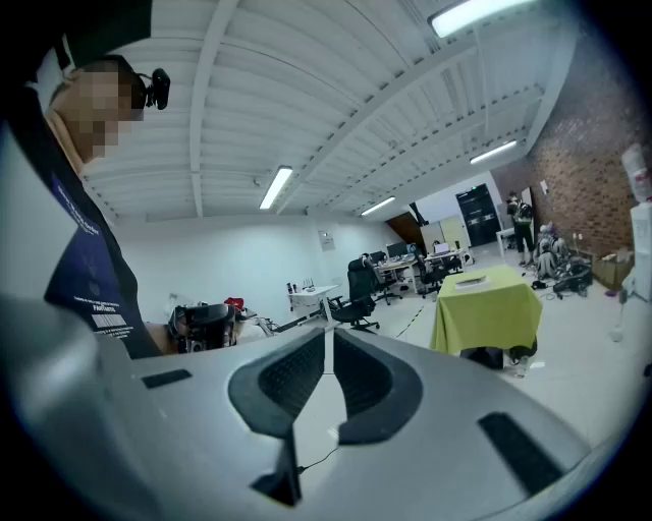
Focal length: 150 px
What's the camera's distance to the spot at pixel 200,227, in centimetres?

277.1

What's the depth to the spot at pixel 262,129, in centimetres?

157.6

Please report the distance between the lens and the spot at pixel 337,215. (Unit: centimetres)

506.5

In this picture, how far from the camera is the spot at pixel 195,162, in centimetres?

153.0

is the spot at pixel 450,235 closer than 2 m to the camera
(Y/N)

N

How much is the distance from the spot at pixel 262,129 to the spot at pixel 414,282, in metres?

4.189

